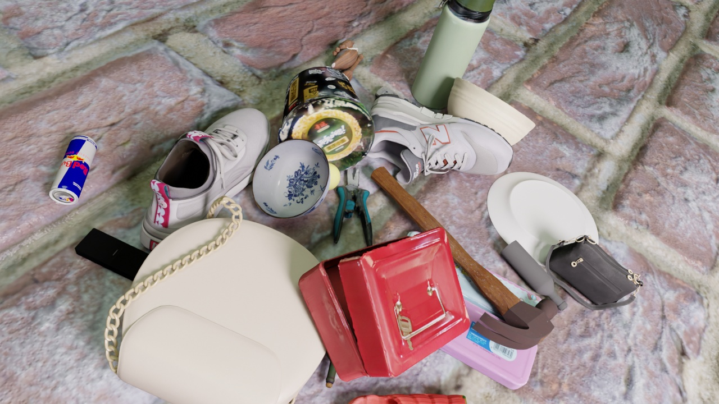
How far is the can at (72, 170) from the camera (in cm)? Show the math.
Opposite edges: (86, 136), (61, 203)
Real span across the line of sight ~ 9.2 cm
Apparent span = sqrt((86 - 61)**2 + (203 - 136)**2) = 72 px
Focal length ~ 520 px
Depth = focal length * real span / apparent span = 520 * 9.2 / 72 = 66.4 cm
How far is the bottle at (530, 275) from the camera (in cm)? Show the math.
Opposite edges: (507, 245), (566, 307)
Real span across the line of sight ~ 12.1 cm
Apparent span = sqrt((566 - 507)**2 + (307 - 245)**2) = 86 px
Depth = focal length * real span / apparent span = 520 * 12.1 / 86 = 73.2 cm
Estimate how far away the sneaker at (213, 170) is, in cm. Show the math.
Opposite edges: (142, 220), (269, 129)
Real span across the line of sight ~ 20.1 cm
Apparent span = sqrt((269 - 142)**2 + (220 - 129)**2) = 156 px
Depth = focal length * real span / apparent span = 520 * 20.1 / 156 = 67.0 cm
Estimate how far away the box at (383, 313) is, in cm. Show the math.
Opposite edges: (317, 333), (460, 288)
Real span across the line of sight ~ 16.3 cm
Apparent span = sqrt((460 - 317)**2 + (333 - 288)**2) = 150 px
Depth = focal length * real span / apparent span = 520 * 16.3 / 150 = 56.5 cm
